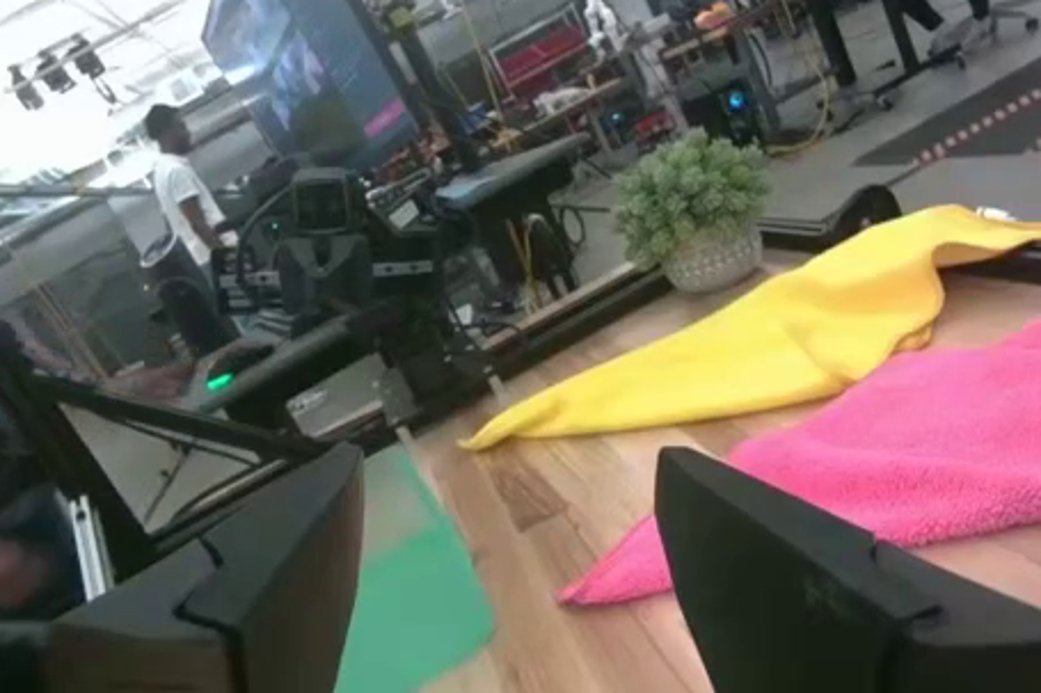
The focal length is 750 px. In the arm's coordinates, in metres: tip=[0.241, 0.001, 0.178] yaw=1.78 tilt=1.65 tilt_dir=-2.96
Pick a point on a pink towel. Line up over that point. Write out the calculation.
Pink towel: at (978, 442)
Spot straight below the gripper: below the image
Gap right in the image: about 0.180 m
Gap up in the image: about 0.221 m
Image right, in the arm's axes = (cos(yaw), sin(yaw)) = (cos(1.78), sin(1.78)) = (-0.208, 0.978)
Image up, in the arm's axes = (-sin(yaw), cos(yaw)) = (-0.978, -0.208)
Move = gap right * image right + gap up * image up = 0.180 * (-0.208, 0.978) + 0.221 * (-0.978, -0.208) = (-0.254, 0.130) m
New position = tip + move = (0.241, 0.001) + (-0.254, 0.130) = (-0.013, 0.131) m
Distance to move = sqrt((-0.254)^2 + 0.130^2) = 0.285 m
Lined up to begin with (within 0.02 m)? 0.285 >= 0.02, so no
